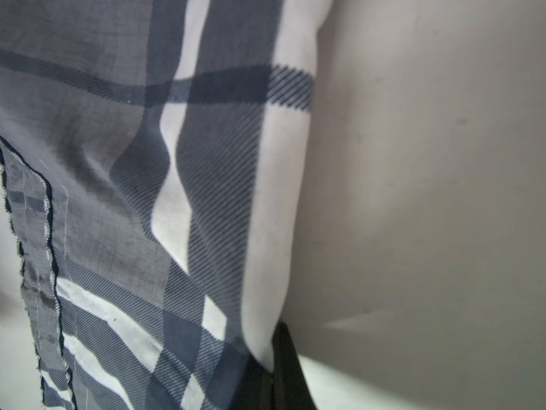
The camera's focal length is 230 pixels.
foreground pick, the point at (36,127) vs the point at (229,79): The point at (229,79)
lens-to-point at (529,47) distance: 5.2 centimetres
point-to-point distance the point at (459,242)–the point at (142,205): 10.4 centimetres
